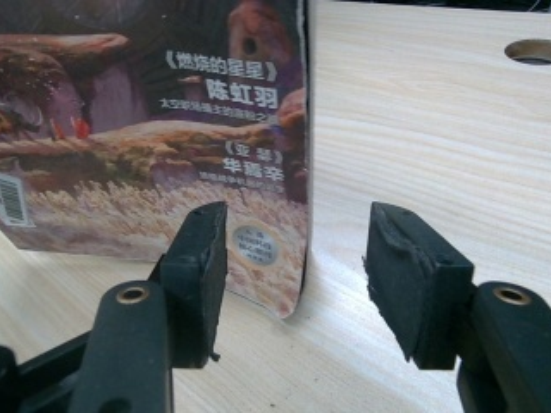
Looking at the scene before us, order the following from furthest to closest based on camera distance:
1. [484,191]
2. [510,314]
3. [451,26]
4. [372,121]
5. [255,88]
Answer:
[451,26] → [372,121] → [484,191] → [255,88] → [510,314]

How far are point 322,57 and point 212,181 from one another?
0.906ft

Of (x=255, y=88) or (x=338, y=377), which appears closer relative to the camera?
(x=255, y=88)

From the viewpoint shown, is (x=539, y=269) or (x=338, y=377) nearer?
(x=338, y=377)

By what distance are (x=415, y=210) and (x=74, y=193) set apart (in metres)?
0.193

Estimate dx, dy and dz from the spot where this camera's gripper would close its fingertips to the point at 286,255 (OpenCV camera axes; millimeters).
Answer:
(-1, 15, 54)

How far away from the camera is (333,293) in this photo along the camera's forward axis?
0.651 ft

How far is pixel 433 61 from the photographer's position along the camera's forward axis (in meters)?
0.347

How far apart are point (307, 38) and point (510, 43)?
33.1 cm

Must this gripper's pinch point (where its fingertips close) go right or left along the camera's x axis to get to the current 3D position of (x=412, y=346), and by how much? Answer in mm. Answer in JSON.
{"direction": "right", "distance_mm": 22}

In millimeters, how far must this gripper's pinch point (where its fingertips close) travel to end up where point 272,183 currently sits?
39

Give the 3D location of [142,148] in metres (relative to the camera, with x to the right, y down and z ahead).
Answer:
(-0.058, -0.025, 0.161)

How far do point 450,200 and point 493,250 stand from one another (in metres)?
0.040

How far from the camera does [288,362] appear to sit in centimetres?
17.7

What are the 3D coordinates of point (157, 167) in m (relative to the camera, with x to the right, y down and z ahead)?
(-0.052, -0.017, 0.164)

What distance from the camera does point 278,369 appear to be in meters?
0.175

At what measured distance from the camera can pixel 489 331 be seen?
0.199ft

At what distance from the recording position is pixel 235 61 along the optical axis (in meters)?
0.120

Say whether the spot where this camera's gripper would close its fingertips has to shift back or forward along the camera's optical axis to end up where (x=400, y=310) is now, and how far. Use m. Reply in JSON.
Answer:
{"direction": "back", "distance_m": 0.032}

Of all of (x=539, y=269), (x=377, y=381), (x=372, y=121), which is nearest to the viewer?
(x=377, y=381)

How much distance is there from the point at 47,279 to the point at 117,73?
6.26 inches

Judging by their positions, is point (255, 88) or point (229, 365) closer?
point (255, 88)

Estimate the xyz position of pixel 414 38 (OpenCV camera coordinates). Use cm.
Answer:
(14.1, -17.1, 38.3)

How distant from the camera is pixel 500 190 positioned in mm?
230

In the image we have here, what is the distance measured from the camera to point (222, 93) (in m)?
0.130

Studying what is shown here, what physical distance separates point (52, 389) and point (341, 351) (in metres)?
0.140

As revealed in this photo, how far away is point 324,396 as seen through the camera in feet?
0.539
